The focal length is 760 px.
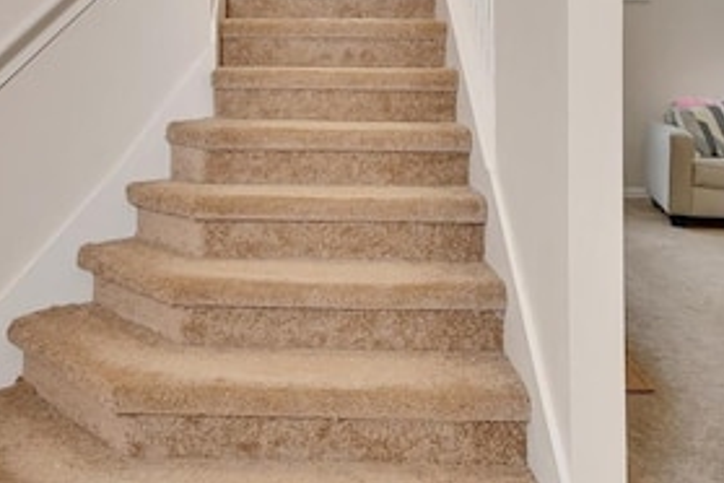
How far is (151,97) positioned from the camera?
8.81 ft

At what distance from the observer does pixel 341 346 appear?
2.11m

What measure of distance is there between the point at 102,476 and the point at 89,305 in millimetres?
737

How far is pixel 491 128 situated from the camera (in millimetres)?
2302

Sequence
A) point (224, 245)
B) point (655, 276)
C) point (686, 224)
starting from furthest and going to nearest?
point (686, 224) > point (655, 276) > point (224, 245)

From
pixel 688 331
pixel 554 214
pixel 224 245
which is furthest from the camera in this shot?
pixel 688 331

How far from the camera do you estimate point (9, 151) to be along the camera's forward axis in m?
2.26

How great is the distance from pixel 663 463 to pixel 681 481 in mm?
92

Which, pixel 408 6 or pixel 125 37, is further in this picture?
pixel 408 6

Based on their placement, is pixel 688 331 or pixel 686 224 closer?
pixel 688 331

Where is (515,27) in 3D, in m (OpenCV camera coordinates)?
(0.39, -0.56, 1.94)

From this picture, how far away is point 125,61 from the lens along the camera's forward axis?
2.57 metres

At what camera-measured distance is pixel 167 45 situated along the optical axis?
2.72 meters

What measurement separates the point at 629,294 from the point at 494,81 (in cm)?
200

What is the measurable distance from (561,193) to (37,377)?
5.13ft

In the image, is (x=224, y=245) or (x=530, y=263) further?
(x=224, y=245)

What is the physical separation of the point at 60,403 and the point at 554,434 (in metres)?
1.29

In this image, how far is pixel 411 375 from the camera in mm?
1970

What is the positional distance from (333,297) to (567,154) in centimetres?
76

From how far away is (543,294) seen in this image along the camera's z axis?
1813 mm

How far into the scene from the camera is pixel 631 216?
18.7ft

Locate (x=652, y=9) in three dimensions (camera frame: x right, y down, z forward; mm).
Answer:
(2361, -1918, 6207)

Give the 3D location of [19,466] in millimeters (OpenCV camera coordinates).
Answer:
(-838, 534, 1910)
